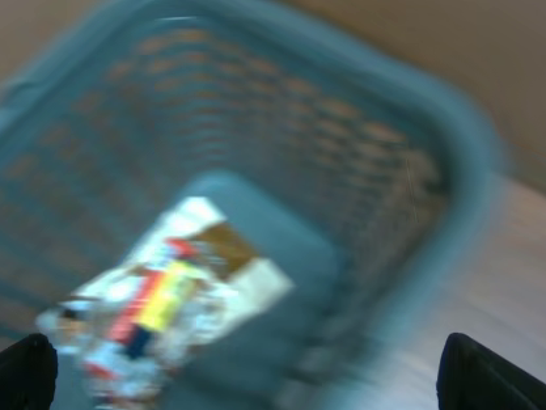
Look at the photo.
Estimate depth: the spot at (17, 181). The range from the camera to the spot at (17, 181) is 31.0 centimetres.
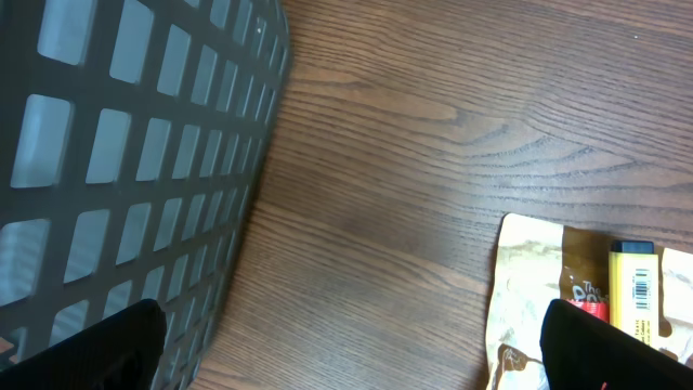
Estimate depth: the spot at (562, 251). The range from the camera to the spot at (562, 251) is 25.9 centimetres.
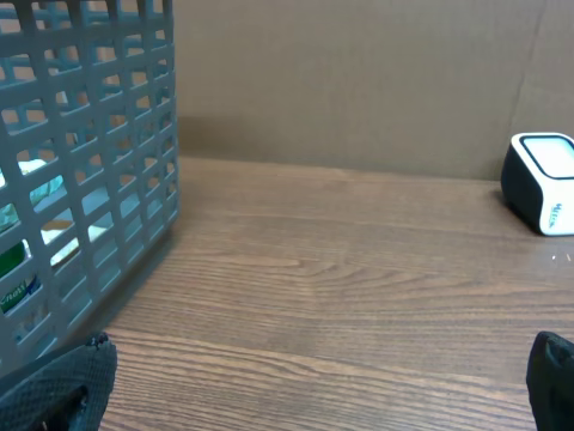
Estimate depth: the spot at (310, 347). The range from the camera to the spot at (310, 347) is 31.0 centimetres.
